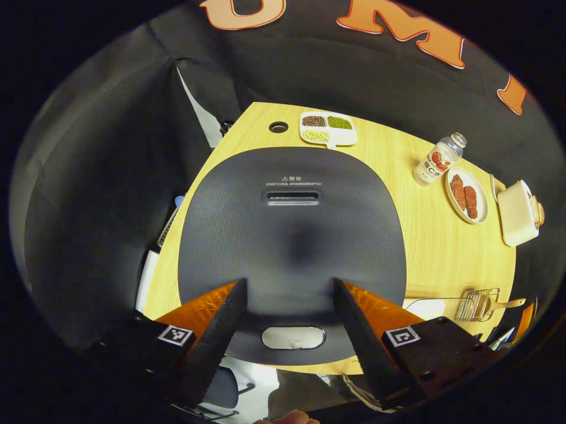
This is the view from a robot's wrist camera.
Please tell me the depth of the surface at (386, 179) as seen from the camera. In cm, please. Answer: ~41.2cm
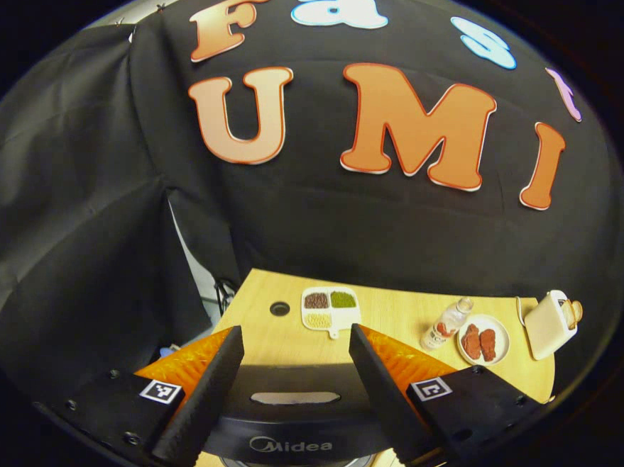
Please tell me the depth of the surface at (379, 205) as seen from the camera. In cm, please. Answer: ~58.8cm
